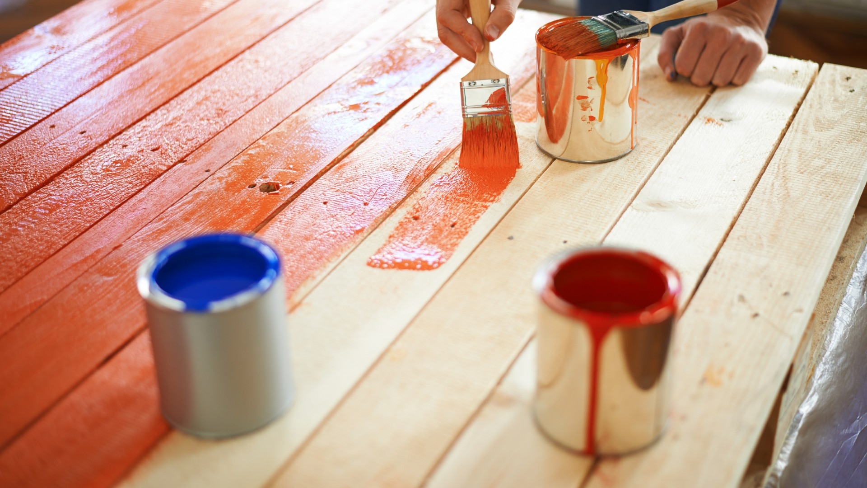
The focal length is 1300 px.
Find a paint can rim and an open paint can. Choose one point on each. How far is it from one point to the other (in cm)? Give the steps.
Paint can rim: at (207, 304), depth ≈ 91.4 cm
Open paint can: at (604, 349), depth ≈ 91.1 cm
Offset in the image plane ≈ 28.1 cm
Depth offset = 91.4 − 91.1 = 0.3 cm
Straight-line distance = √(offset in the image plane² + depth offset²) = √(28.1² + 0.3²) = 28.1 cm
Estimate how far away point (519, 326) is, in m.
1.074
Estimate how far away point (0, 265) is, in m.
1.166
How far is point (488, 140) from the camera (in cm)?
128.2
